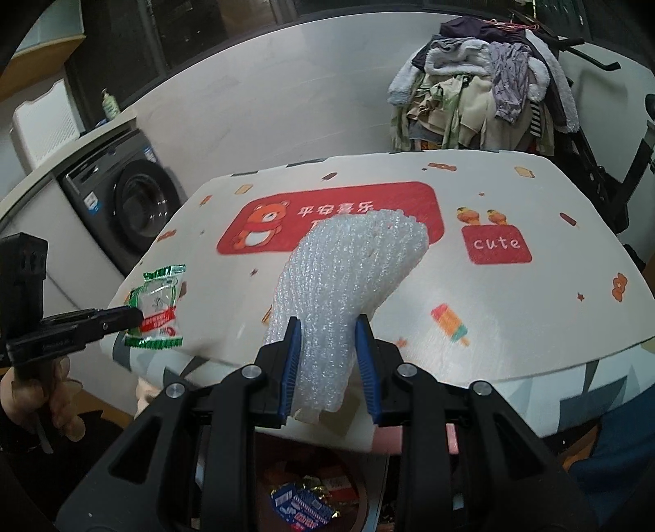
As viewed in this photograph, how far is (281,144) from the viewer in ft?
3.811

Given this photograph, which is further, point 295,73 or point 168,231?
point 295,73

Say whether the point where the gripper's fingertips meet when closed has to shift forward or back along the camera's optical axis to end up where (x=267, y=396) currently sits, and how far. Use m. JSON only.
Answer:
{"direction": "back", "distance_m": 0.060}

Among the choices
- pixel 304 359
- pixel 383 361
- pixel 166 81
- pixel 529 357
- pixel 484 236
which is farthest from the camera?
pixel 166 81

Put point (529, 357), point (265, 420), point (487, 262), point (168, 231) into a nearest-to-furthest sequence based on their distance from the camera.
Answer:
point (265, 420) → point (529, 357) → point (487, 262) → point (168, 231)

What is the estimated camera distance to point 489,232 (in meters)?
0.297

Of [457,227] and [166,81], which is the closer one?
[457,227]

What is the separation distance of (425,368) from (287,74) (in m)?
1.231

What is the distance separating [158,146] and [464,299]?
152.7 centimetres

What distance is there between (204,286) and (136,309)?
0.183m

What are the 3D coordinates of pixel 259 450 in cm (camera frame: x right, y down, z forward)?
(-13.4, 36.6, 37.7)

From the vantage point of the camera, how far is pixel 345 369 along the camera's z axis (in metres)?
0.127

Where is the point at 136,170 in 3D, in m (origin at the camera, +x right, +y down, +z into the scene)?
(-0.910, -0.434, 0.885)

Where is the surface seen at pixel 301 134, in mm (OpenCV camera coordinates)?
(-131, -631, 1136)

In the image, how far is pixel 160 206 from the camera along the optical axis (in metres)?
1.101

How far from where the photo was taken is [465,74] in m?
0.562

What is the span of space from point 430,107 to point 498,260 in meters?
0.698

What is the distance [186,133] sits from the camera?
3.438 feet

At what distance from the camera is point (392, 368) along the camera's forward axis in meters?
0.083

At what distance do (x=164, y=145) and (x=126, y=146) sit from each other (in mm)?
258

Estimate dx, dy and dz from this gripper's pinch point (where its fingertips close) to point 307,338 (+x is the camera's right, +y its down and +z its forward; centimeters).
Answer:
(-1.2, 0.4, 0.1)

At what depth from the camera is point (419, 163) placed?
0.479 metres

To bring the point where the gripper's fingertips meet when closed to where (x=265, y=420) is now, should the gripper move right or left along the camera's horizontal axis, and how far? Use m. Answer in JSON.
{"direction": "left", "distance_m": 0.020}

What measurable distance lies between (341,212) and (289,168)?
0.288m

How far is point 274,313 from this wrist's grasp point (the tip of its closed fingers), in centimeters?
3.6

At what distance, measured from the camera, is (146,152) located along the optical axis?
3.274ft
